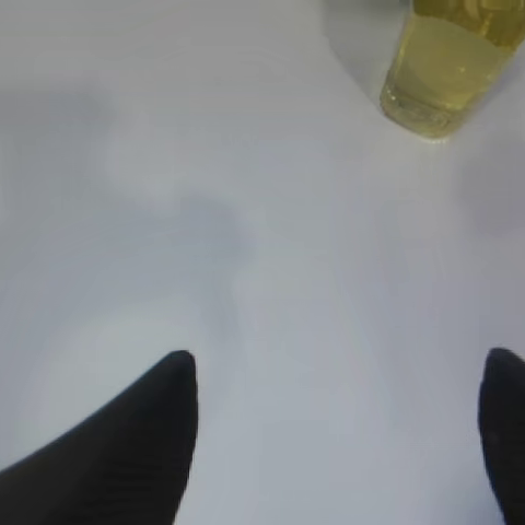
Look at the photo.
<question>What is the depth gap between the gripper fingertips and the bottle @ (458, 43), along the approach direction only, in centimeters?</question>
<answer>19.3 cm</answer>
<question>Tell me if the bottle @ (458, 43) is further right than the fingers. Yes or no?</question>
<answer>yes</answer>
